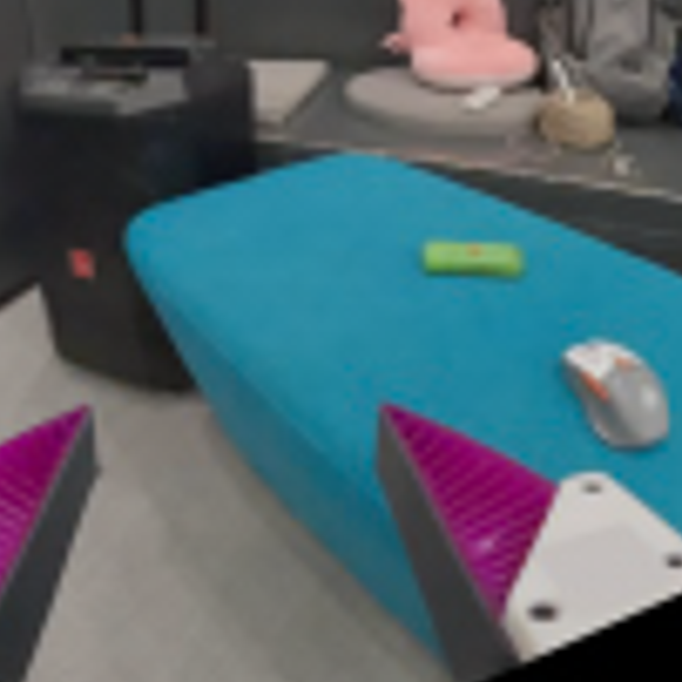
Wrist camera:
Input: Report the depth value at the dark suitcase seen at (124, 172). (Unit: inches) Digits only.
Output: 30
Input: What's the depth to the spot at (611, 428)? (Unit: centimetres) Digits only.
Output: 43
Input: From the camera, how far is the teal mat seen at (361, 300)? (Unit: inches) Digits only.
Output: 24
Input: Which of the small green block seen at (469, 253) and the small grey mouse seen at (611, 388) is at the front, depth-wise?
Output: small grey mouse
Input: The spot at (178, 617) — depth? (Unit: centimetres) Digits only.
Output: 73
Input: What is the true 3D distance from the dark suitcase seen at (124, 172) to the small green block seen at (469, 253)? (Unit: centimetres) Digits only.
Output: 48
